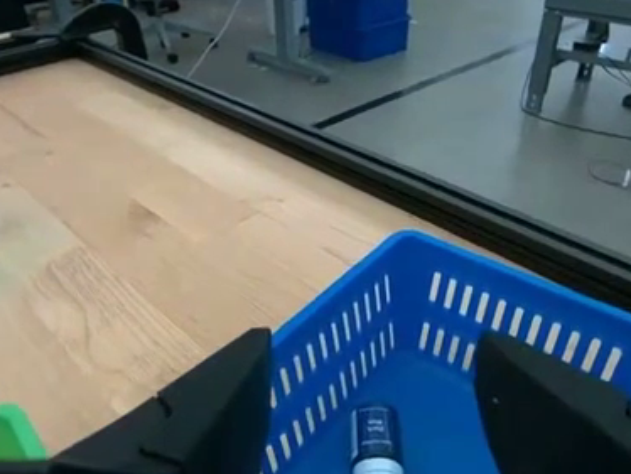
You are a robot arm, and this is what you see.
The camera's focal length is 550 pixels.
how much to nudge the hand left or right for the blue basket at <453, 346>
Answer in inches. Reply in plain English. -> Lining my fingers up with the blue basket at <453, 346> takes a sideways move of 1.8 in right.
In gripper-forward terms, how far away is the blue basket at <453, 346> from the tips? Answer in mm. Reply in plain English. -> The remaining forward travel before the fingers are even with the blue basket at <453, 346> is 108 mm.
